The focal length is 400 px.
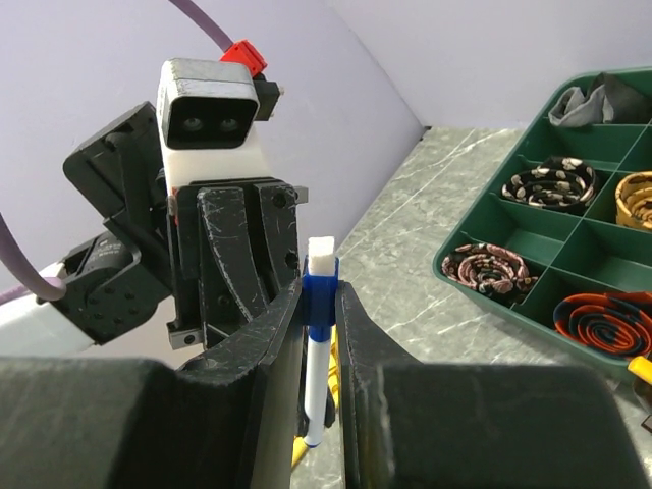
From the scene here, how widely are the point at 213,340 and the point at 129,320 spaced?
0.361 feet

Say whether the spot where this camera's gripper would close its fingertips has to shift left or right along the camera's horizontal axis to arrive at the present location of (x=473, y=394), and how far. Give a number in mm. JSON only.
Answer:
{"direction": "right", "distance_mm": 17}

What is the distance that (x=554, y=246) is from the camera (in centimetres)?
46.9

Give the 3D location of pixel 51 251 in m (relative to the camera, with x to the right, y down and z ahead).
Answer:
(-0.430, 0.013, 0.605)

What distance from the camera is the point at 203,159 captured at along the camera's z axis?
212 mm

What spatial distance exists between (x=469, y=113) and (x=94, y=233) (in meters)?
0.658

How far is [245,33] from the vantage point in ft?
2.166

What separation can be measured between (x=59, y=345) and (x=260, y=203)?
0.680 feet

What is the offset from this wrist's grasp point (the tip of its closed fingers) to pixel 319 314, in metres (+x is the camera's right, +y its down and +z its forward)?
(0.000, 0.007, -0.010)

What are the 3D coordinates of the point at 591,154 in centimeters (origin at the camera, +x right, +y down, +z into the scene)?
(31.2, -10.7, 48.0)

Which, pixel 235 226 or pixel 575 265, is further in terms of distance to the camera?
pixel 575 265

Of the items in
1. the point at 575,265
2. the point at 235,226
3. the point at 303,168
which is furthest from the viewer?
the point at 303,168

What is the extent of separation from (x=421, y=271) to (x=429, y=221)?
0.315 feet

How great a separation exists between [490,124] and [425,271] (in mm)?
292

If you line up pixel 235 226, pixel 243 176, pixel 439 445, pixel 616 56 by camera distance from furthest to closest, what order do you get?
1. pixel 616 56
2. pixel 243 176
3. pixel 235 226
4. pixel 439 445

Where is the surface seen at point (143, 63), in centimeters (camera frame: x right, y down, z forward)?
(-28.9, -27.1, 60.3)

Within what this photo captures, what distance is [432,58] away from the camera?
0.650 meters

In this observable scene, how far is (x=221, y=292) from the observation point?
0.216 meters

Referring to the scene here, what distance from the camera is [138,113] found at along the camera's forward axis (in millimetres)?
245

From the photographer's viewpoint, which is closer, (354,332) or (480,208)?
(354,332)

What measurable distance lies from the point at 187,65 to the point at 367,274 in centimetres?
53.5

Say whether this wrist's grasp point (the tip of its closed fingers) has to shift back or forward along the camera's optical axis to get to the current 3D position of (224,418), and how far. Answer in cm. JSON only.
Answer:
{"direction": "back", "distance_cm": 10.0}

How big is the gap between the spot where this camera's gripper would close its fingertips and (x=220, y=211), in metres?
0.078

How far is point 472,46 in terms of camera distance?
568 millimetres

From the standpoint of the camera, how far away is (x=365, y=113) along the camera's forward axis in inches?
31.40

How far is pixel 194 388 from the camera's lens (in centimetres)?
4.2

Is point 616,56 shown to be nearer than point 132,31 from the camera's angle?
Yes
